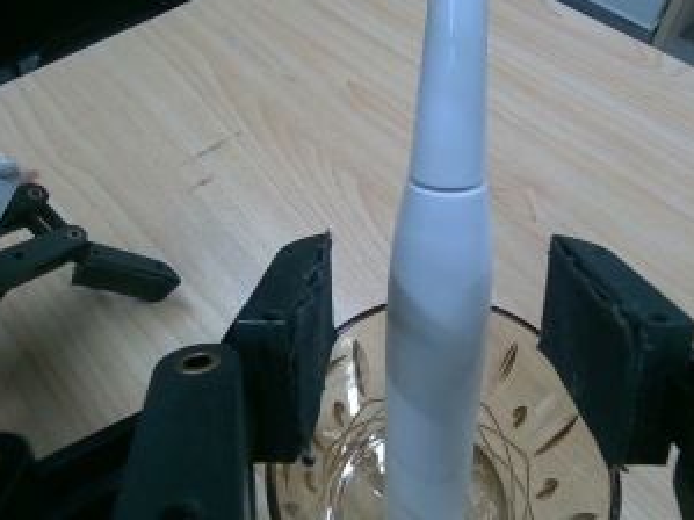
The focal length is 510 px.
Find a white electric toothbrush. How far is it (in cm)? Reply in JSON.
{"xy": [439, 295], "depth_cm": 8.7}
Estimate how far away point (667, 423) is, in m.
0.073
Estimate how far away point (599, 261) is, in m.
0.090
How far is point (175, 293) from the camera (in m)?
0.246
